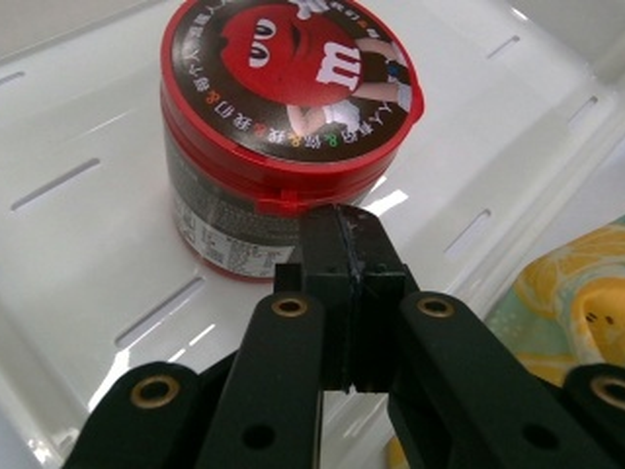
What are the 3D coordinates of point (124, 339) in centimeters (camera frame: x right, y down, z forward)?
(-6.3, 3.5, 13.9)

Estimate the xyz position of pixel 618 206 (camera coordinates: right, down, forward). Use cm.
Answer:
(15.1, -1.4, 21.5)

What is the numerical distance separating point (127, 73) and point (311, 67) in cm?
12.2

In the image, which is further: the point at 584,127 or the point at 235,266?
the point at 584,127

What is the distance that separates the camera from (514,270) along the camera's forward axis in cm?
18.5

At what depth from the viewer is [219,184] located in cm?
10.7

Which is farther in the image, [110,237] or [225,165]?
[110,237]

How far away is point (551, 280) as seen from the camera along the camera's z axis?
13.4cm

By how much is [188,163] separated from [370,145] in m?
0.042

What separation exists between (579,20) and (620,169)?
88 millimetres

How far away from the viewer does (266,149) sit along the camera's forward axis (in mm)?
102

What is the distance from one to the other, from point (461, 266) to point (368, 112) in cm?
9.3

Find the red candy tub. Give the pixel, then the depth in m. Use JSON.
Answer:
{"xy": [284, 137], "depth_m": 0.104}

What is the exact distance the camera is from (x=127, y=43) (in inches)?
7.62

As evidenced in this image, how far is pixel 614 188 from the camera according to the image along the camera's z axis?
0.720 feet

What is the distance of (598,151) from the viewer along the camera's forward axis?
223 millimetres

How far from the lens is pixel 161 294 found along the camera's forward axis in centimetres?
14.8
